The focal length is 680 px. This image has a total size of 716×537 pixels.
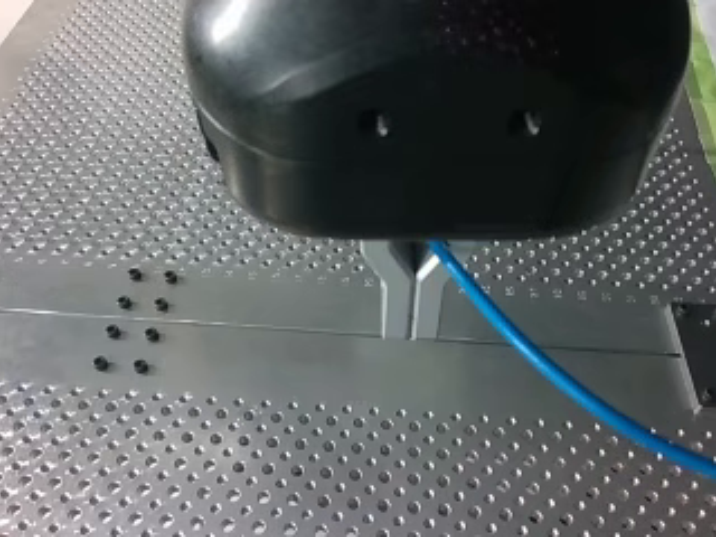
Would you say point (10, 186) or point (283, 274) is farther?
point (10, 186)

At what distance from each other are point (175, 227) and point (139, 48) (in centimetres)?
31.1

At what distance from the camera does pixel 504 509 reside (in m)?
0.447

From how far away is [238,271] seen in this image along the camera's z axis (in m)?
0.583

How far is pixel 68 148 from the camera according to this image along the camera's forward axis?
0.688m

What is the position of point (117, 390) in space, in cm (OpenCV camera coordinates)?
(-17.8, 9.0, 50.3)

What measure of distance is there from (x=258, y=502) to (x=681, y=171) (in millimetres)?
518

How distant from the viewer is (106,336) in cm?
53.5

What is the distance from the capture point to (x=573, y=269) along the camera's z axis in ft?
1.939

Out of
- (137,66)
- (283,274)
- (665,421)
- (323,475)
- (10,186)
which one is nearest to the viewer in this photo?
(323,475)

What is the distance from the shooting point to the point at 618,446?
0.481 meters

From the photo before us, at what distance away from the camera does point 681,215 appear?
25.13 inches

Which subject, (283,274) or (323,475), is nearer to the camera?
(323,475)

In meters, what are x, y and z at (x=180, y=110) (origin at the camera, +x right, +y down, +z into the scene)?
(-0.190, -0.168, 0.735)

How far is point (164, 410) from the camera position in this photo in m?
0.494

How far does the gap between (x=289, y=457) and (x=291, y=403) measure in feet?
0.139

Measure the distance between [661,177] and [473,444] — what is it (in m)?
0.363

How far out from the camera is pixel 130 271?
1.892 ft

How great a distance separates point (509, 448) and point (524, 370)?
2.75 inches

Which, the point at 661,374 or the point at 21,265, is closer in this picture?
the point at 661,374

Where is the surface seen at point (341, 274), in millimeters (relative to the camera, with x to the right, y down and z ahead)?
(-14, 5, 584)

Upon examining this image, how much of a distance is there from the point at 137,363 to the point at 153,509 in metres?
0.116

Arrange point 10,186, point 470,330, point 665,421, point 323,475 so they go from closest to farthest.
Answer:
point 323,475 → point 665,421 → point 470,330 → point 10,186
